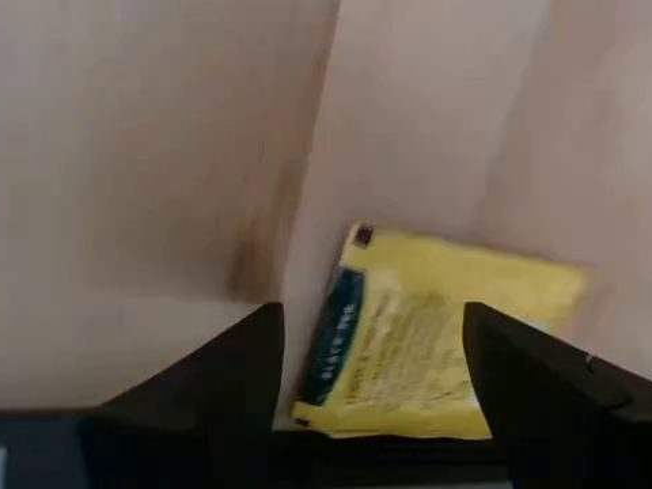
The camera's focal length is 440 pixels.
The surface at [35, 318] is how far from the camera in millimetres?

It's 104 millimetres away.

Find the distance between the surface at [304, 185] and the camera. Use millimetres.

Roughly 105 millimetres from the viewpoint.

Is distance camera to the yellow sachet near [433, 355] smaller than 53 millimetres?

no

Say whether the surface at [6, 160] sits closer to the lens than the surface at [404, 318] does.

yes

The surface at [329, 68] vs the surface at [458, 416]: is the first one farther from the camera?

no

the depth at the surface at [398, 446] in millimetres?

About 140 millimetres from the camera.

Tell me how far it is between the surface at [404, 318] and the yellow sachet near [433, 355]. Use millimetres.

Around 18 millimetres, point to point.

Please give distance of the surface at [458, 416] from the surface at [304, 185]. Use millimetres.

The distance is about 93 millimetres.

